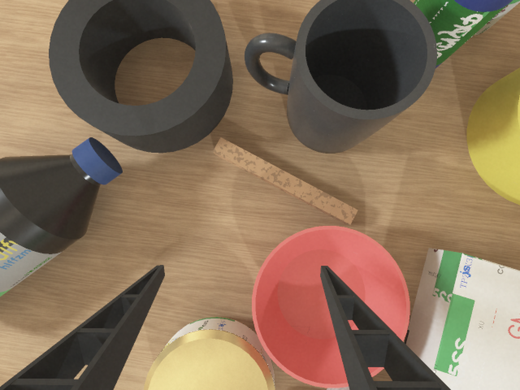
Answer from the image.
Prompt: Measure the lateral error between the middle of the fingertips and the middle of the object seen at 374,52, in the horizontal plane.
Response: approximately 0.127 m

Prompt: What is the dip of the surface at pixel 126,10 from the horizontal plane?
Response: approximately 90 degrees

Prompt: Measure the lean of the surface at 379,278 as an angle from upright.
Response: approximately 29 degrees

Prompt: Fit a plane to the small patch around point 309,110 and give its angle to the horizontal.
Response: approximately 90 degrees

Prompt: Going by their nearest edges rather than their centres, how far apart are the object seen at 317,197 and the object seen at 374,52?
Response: approximately 0.027 m

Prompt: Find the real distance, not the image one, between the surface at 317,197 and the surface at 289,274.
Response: approximately 0.059 m

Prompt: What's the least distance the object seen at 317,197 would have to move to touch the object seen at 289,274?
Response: approximately 0.015 m

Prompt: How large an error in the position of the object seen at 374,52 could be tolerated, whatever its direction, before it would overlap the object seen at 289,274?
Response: approximately 0.054 m

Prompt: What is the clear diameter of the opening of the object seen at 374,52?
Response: approximately 0.062 m

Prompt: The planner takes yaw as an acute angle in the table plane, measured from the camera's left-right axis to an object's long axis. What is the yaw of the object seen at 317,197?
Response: approximately 28 degrees

